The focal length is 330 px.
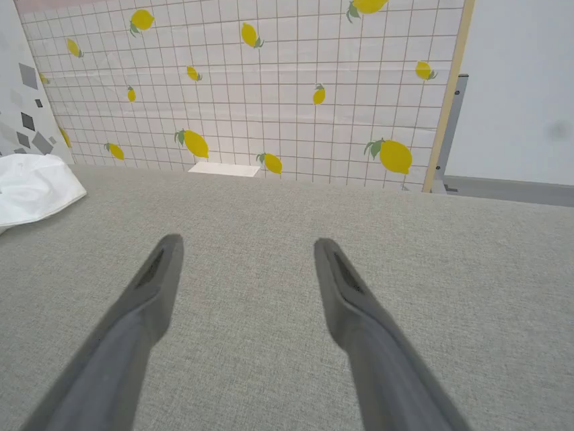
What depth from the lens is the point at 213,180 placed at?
473mm

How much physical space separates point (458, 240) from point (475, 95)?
0.79 m

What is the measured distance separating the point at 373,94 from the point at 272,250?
0.66 meters

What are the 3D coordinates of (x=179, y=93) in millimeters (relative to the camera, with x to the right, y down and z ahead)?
(-319, -367, 952)

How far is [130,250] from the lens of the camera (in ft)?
1.04

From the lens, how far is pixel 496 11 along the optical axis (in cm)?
85.6

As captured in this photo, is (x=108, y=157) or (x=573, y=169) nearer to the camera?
(x=573, y=169)

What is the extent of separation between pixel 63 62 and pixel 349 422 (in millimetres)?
1251

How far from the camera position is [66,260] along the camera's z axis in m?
0.31

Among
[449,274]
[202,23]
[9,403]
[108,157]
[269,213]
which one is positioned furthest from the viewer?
[108,157]

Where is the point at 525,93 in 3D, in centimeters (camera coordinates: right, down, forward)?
(61.4, -31.7, 93.5)

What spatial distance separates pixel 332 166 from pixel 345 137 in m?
0.09

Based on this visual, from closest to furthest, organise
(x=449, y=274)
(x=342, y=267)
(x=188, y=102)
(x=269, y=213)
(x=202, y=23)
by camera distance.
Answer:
(x=342, y=267)
(x=449, y=274)
(x=269, y=213)
(x=202, y=23)
(x=188, y=102)

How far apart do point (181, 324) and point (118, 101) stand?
3.295ft

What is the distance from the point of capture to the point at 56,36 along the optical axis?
0.93m

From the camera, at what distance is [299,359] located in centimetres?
22.8

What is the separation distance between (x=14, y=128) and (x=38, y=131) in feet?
0.46

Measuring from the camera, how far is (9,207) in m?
0.33

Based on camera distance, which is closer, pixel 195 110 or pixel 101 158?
pixel 195 110

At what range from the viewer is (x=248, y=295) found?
10.69 inches

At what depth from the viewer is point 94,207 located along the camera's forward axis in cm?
39.3

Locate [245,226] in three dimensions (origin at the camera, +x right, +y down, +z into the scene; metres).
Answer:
(-0.044, 0.012, 0.358)

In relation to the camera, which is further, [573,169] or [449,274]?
[573,169]
